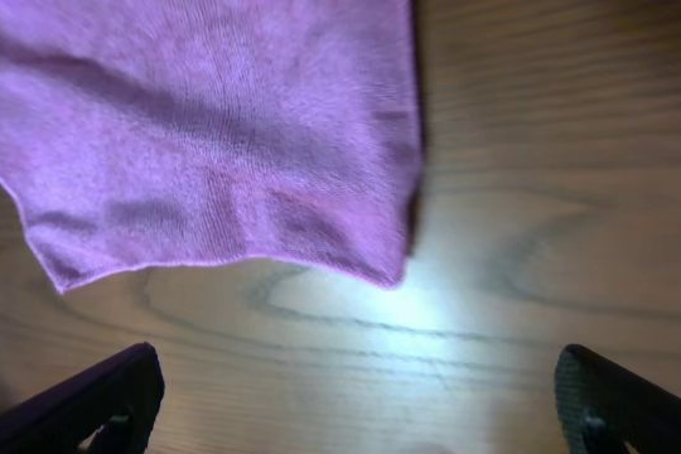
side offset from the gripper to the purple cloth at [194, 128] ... left: 3.1 inches
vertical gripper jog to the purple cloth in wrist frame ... up: 1.2 inches
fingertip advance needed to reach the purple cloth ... 5.2 inches
